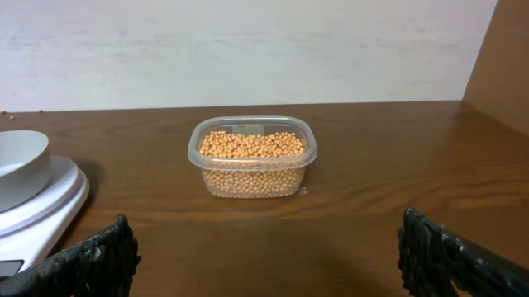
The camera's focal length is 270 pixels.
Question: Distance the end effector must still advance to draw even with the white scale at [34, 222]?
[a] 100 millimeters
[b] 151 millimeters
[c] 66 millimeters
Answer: b

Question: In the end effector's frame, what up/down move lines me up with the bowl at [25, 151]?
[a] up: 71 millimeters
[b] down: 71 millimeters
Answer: b

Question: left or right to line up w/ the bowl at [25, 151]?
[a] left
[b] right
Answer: a

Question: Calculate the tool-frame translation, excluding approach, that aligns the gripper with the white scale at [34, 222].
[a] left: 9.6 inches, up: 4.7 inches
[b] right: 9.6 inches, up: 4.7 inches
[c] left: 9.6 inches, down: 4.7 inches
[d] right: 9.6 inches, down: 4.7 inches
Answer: c

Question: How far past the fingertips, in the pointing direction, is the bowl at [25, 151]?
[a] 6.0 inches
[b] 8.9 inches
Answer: b

